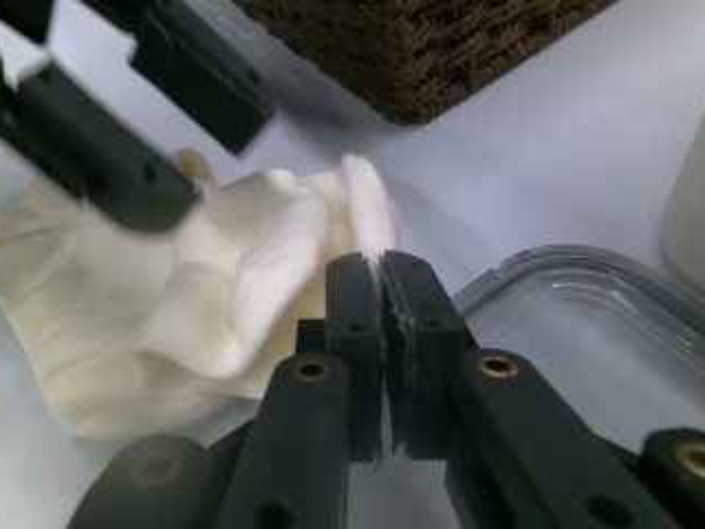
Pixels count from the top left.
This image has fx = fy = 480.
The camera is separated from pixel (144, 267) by 16.7 cm.
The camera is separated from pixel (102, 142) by 9.2 cm.
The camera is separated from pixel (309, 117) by 20.6 cm.
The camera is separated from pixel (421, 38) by 16.3 cm.
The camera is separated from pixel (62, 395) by 13.5 cm.
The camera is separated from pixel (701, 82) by 17.8 cm.
